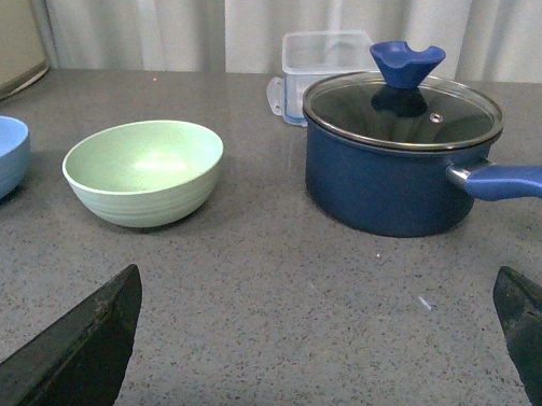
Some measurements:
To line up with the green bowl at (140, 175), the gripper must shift left.
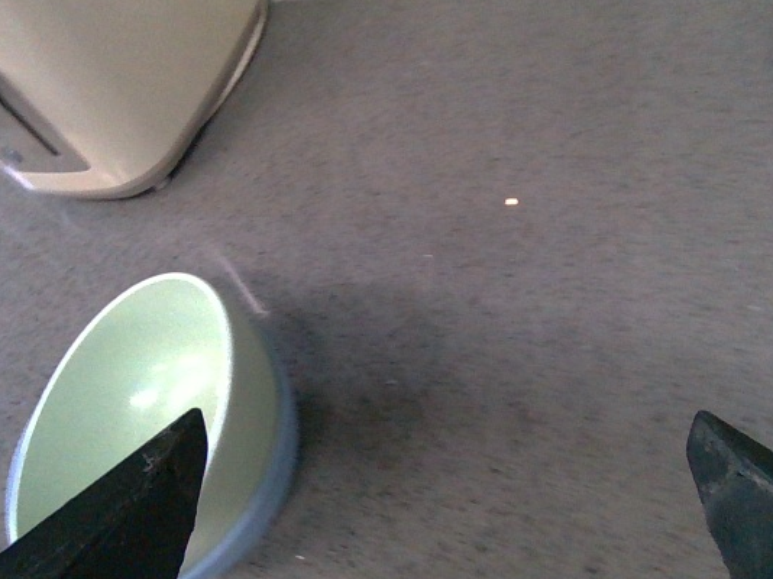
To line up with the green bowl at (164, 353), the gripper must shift left.
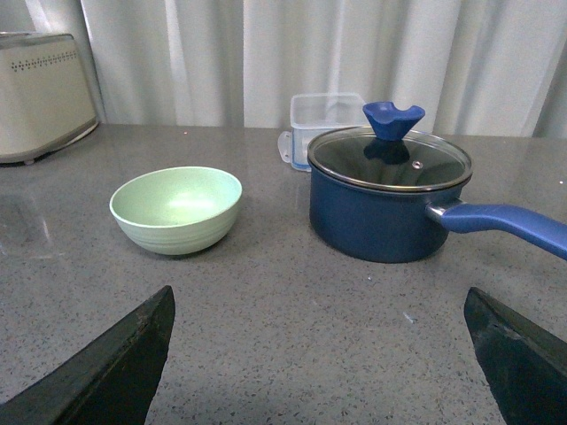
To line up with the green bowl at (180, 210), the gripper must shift left.
